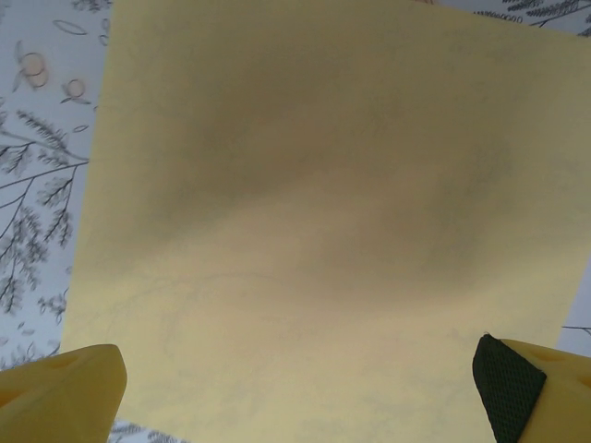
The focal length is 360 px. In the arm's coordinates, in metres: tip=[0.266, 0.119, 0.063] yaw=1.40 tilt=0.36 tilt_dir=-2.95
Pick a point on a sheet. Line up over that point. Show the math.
Sheet: at (323, 212)
Going straight down, the gripper lands at: (318, 297)
Offset right in the image ~ 0.003 m
Offset up in the image ~ 0.034 m
Image right, in the arm's axes = (cos(yaw), sin(yaw)) = (cos(1.40), sin(1.40)) = (0.170, 0.985)
Image up, in the arm's axes = (-sin(yaw), cos(yaw)) = (-0.985, 0.170)
Move = offset right * image right + offset up * image up = 0.003 * (0.170, 0.985) + 0.034 * (-0.985, 0.170) = (-0.033, 0.009) m
New position = tip + move = (0.266, 0.119) + (-0.033, 0.009) = (0.233, 0.128) m
Length of the move = sqrt((-0.033)**2 + 0.009**2) = 0.034 m
Lined up before moving (within 0.02 m)? 0.034 >= 0.02, so no
